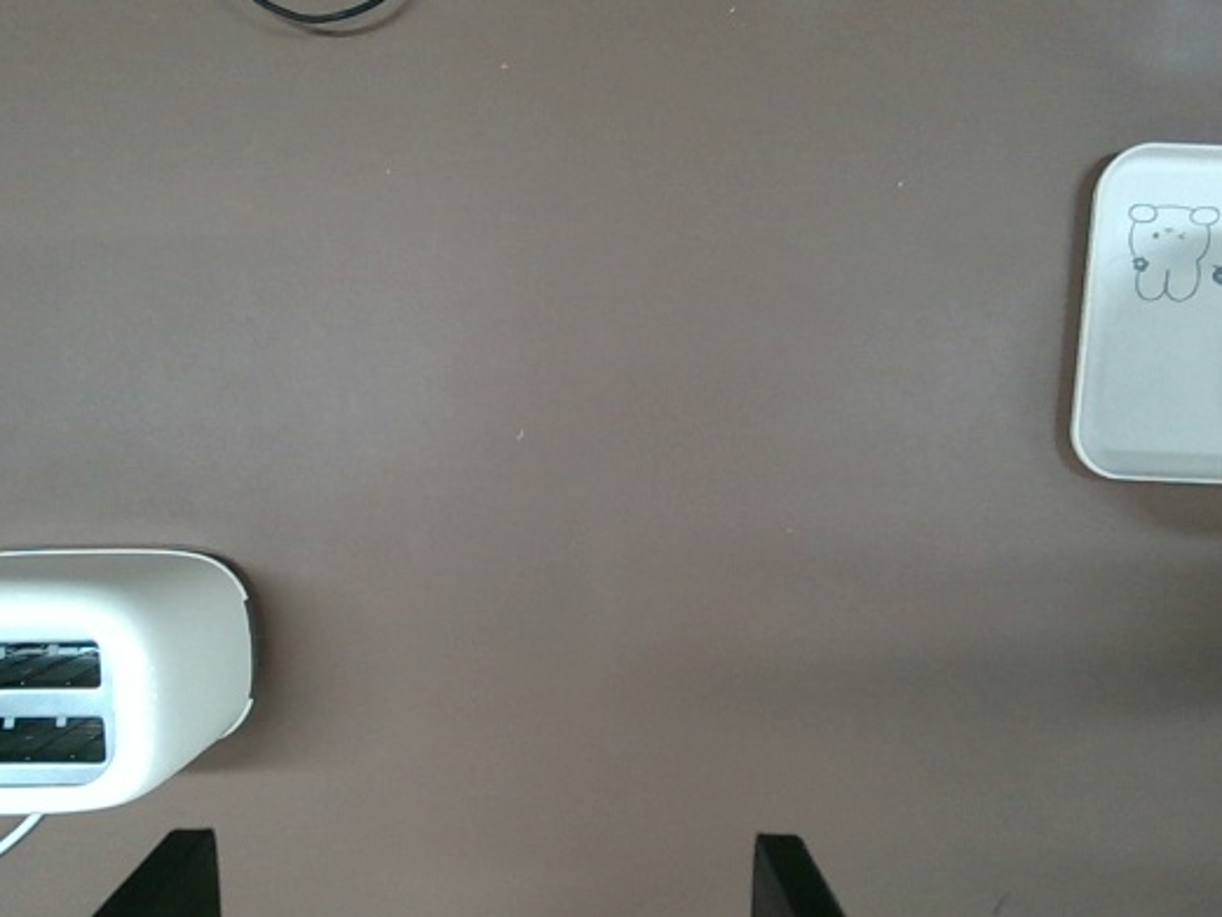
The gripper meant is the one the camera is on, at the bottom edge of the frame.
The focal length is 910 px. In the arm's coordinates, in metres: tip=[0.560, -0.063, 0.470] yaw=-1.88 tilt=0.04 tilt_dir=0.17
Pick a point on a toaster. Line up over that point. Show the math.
Toaster: pixel (5, 690)
Where the gripper would land: (541, 598)
Gap right in the picture ~ -0.292 m
Gap up in the picture ~ -0.029 m
Picture right, in the arm's axes = (cos(yaw), sin(yaw)) = (cos(-1.88), sin(-1.88)) = (-0.304, -0.953)
Picture up, in the arm's axes = (-sin(yaw), cos(yaw)) = (0.953, -0.304)
Move = gap right * picture right + gap up * picture up = -0.292 * (-0.304, -0.953) + (-0.029) * (0.953, -0.304) = (0.061, 0.287) m
Target = tip + move = (0.560, -0.063) + (0.061, 0.287) = (0.621, 0.224) m
Length of the move = sqrt(0.061**2 + 0.287**2) = 0.293 m
Lined up before the move (within 0.02 m)? 0.293 >= 0.02, so no
